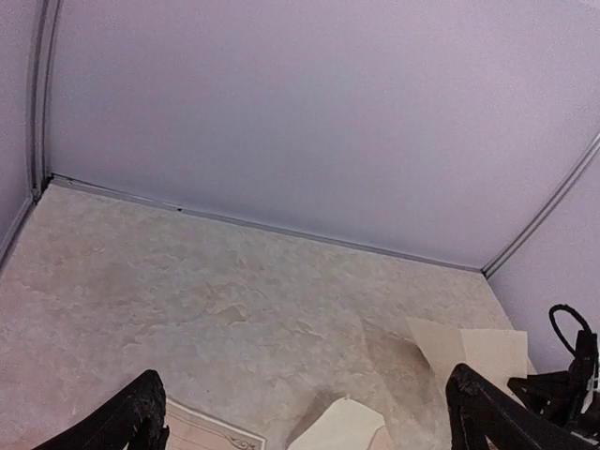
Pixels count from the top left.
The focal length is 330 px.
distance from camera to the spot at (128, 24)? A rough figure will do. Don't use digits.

three hundred fifty millimetres

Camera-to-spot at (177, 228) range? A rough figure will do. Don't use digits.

five hundred sixteen millimetres

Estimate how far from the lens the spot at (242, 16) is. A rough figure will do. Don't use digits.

three hundred eighty-two millimetres

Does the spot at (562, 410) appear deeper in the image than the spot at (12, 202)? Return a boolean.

false

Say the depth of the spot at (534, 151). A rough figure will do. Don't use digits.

six hundred forty-five millimetres

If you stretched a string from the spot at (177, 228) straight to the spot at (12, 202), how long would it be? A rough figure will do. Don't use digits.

two hundred eighty-six millimetres

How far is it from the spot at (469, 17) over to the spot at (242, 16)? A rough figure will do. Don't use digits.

three hundred sixty-one millimetres

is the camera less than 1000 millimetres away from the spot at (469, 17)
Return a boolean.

true

